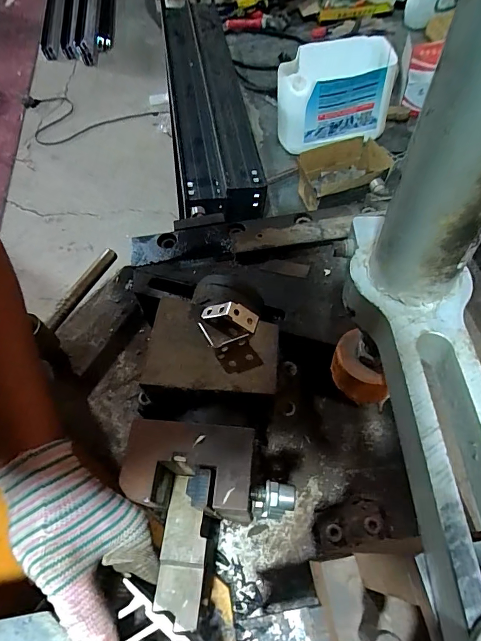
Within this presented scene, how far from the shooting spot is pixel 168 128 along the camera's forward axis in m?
2.213

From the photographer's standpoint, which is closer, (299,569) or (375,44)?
(299,569)

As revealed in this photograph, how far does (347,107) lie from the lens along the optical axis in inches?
27.94

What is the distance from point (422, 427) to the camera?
0.135 meters

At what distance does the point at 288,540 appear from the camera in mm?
323

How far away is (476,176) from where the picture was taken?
11.8 cm

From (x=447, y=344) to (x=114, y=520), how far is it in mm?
239

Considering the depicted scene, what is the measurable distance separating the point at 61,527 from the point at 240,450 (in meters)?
0.124

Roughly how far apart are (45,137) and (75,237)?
1.015 metres

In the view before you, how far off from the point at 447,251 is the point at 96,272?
34.9 cm

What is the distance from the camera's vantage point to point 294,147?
2.585ft

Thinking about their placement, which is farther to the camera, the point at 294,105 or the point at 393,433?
the point at 294,105

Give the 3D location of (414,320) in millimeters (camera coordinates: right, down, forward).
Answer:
(72, 0, 161)

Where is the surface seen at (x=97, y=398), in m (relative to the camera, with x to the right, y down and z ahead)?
(-0.146, 0.079, 0.396)

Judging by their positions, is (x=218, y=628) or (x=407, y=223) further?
(x=218, y=628)

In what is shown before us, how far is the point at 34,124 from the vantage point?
94.42 inches

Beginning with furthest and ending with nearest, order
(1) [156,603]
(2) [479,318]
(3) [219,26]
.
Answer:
(3) [219,26] > (2) [479,318] > (1) [156,603]

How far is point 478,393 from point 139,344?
346 millimetres

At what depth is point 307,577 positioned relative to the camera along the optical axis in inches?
12.16

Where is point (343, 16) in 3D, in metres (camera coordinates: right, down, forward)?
(0.273, -0.805, 1.030)

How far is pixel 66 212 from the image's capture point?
6.591ft

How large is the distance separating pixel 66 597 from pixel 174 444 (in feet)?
0.350

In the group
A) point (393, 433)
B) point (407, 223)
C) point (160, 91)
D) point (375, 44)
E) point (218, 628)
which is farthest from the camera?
point (160, 91)
